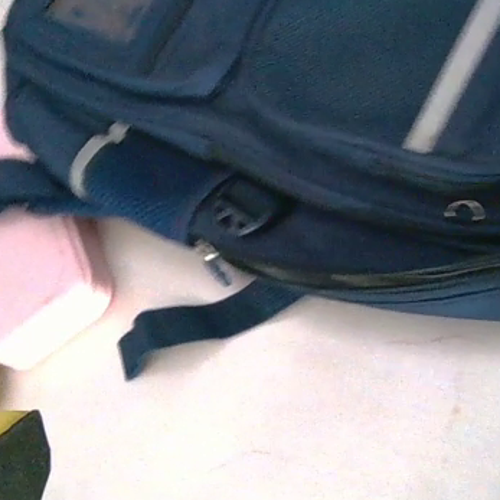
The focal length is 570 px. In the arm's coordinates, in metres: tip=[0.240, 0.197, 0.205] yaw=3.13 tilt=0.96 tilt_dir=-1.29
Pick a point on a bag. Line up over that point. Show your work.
Bag: pixel (447, 103)
Spot straight below the gripper: (441, 481)
Offset right in the picture ~ 0.028 m
Offset up in the picture ~ 0.141 m
Picture right, in the arm's axes = (cos(yaw), sin(yaw)) = (cos(3.13), sin(3.13)) = (-1.000, 0.012)
Picture up, in the arm's axes = (-sin(yaw), cos(yaw)) = (-0.012, -1.000)
Move = offset right * picture right + offset up * picture up = 0.028 * (-1.000, 0.012) + 0.141 * (-0.012, -1.000) = (-0.030, -0.141) m
Target = tip + move = (0.240, 0.197) + (-0.030, -0.141) = (0.210, 0.056) m
Distance to move = sqrt((-0.030)**2 + (-0.141)**2) = 0.144 m
Already lined up (within 0.02 m)? 0.144 >= 0.02, so no
